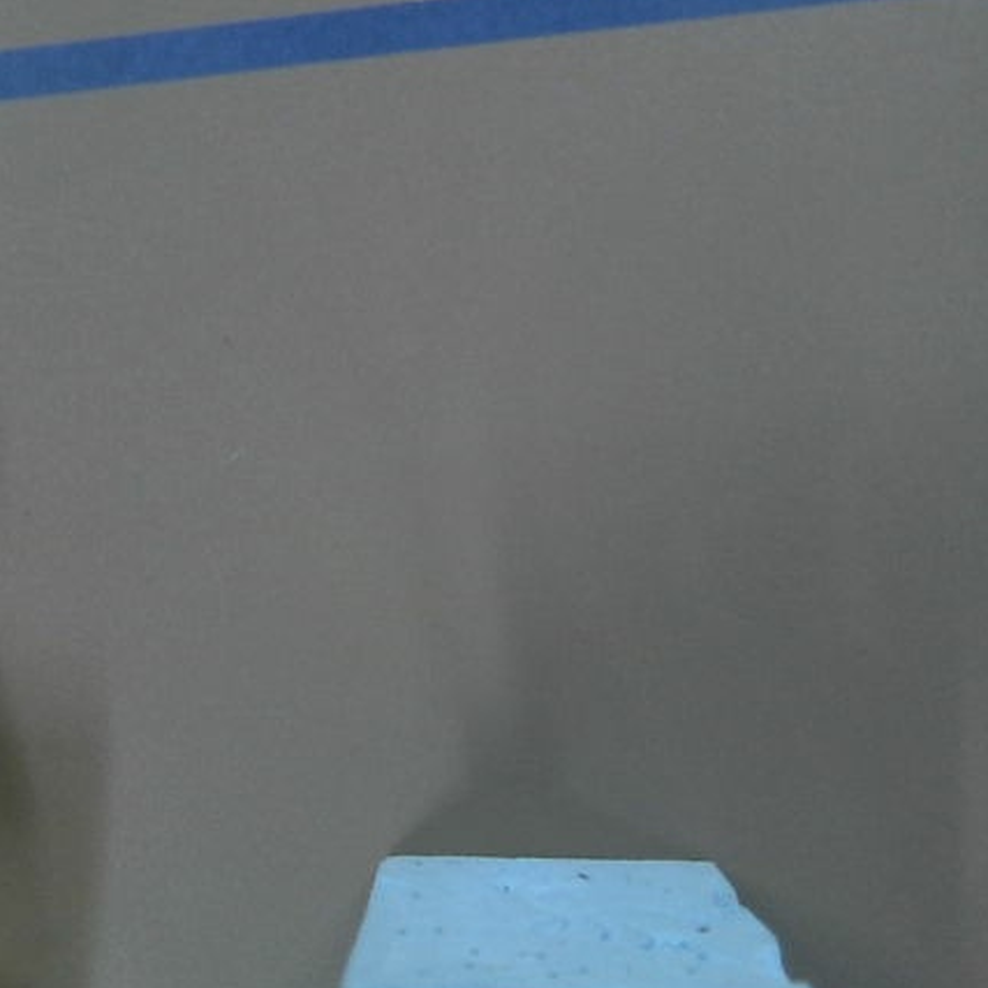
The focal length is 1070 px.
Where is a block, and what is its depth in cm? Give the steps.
Pixel: (482, 954)
Opposite edges: (352, 954), (778, 954)
Size in pixels = 778 - 352 = 426 px
Real size: about 5.9 cm
Depth = focal length * real size / size in pixels = 1070 * 5.9 / 426 = 14.8 cm
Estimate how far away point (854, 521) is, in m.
0.197
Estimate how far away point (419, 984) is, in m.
0.132
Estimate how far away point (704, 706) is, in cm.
19.5
